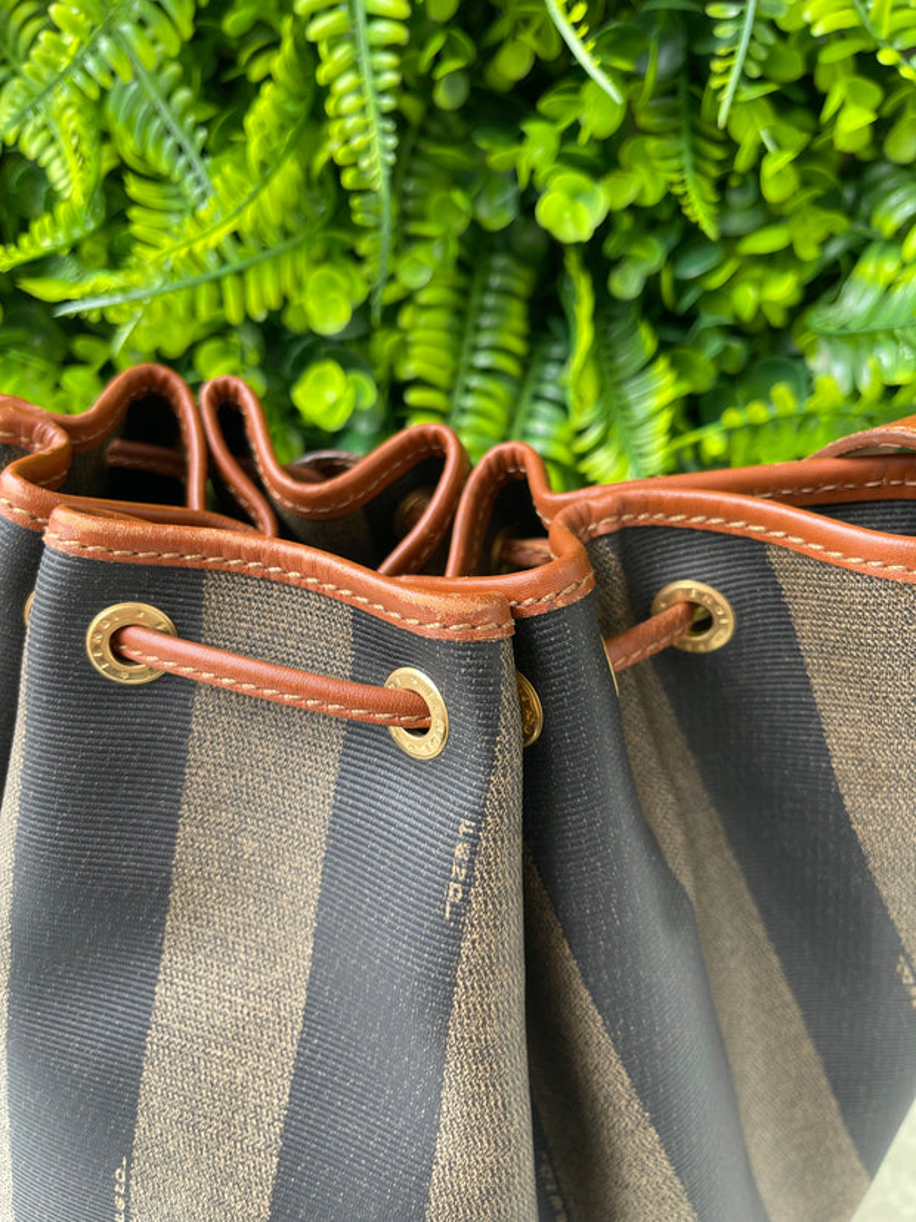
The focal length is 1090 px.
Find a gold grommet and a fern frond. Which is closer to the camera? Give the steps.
Gold grommet: pixel (436, 715), depth ~ 21.5 cm
Fern frond: pixel (189, 293), depth ~ 30.0 cm
Depths: 21.5 < 30.0
Answer: gold grommet
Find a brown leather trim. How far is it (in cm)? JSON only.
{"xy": [285, 568], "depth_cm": 22.3}
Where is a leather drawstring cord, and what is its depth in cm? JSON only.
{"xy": [271, 678], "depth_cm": 22.0}
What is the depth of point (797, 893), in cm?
27.0
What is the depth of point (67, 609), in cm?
22.2
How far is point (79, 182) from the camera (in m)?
0.280
